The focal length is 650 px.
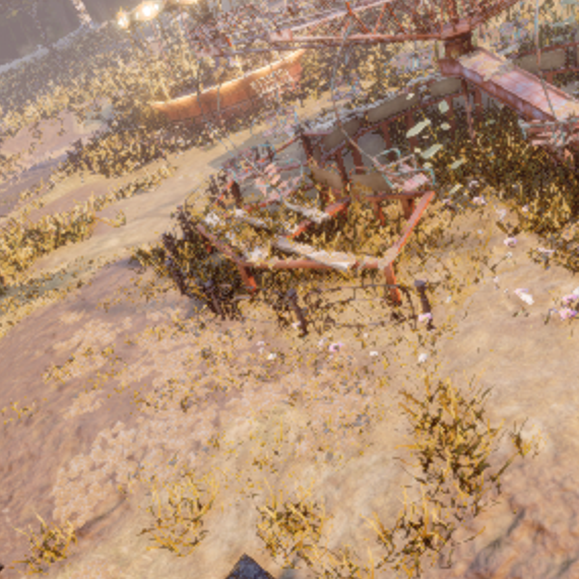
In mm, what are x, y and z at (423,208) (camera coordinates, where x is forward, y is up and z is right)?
(11176, 1247, 2230)

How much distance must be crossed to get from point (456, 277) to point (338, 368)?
8.49ft

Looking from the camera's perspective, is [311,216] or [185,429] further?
[311,216]

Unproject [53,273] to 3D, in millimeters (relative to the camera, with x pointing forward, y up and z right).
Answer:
(17318, 275, -6070)

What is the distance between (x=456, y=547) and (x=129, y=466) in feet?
15.4

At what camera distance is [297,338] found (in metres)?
9.89

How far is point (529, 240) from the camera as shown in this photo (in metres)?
10.3

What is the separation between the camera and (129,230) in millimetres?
19312

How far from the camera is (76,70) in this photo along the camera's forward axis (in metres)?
69.1

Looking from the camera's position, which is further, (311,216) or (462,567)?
(311,216)

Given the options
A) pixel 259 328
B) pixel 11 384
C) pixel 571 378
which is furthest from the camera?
pixel 11 384

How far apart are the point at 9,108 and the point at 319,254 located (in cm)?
6512

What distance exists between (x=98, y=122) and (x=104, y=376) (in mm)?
39149

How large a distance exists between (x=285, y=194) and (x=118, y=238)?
8259 millimetres

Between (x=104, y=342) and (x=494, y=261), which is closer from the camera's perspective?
(x=494, y=261)

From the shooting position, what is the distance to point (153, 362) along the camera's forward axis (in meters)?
10.8

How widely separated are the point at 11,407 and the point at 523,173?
402 inches

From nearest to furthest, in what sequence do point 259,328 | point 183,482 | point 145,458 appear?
1. point 183,482
2. point 145,458
3. point 259,328

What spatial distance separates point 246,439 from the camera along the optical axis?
800 cm

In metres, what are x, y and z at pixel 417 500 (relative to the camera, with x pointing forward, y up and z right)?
(6.15, -2.11, 1.27)

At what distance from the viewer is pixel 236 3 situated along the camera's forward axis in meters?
66.4

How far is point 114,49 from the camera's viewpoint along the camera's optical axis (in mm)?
69937

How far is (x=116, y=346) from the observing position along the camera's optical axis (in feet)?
38.9
